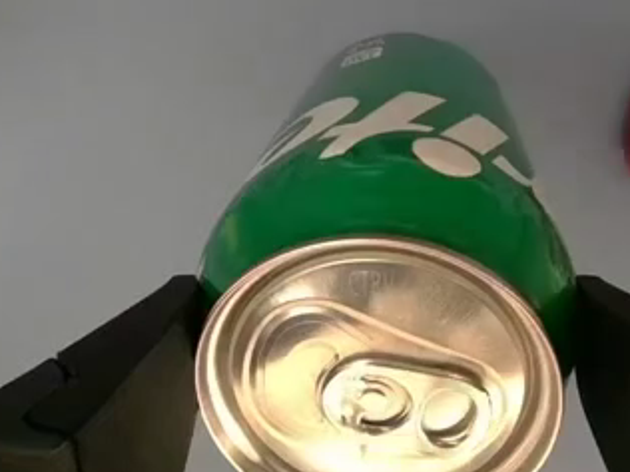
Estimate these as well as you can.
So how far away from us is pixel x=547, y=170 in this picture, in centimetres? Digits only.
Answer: 26.1
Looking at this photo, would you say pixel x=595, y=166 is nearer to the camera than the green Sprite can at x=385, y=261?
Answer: No.
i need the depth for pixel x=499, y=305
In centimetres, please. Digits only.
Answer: 9.1
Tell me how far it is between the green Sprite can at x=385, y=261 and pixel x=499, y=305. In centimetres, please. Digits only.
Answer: 1.7
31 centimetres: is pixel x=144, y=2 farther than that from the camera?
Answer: No.
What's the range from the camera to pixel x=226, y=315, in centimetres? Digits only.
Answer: 9.5
